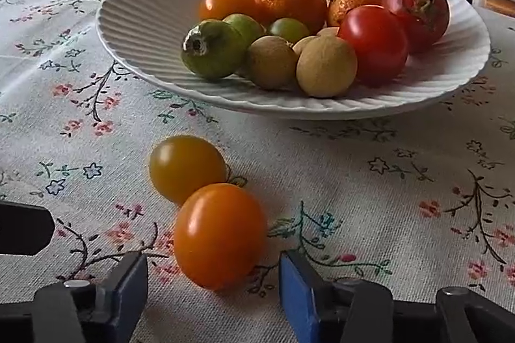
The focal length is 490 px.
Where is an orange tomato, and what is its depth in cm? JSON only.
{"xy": [221, 225], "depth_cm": 15.4}
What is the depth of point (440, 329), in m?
0.078
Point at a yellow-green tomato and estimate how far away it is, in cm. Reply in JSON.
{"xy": [184, 163], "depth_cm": 18.4}
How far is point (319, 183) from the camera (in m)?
0.197
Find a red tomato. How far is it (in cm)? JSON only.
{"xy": [416, 2], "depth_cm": 21.2}
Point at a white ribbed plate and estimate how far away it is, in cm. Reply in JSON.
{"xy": [145, 17], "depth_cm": 25.9}
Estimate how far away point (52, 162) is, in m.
0.218
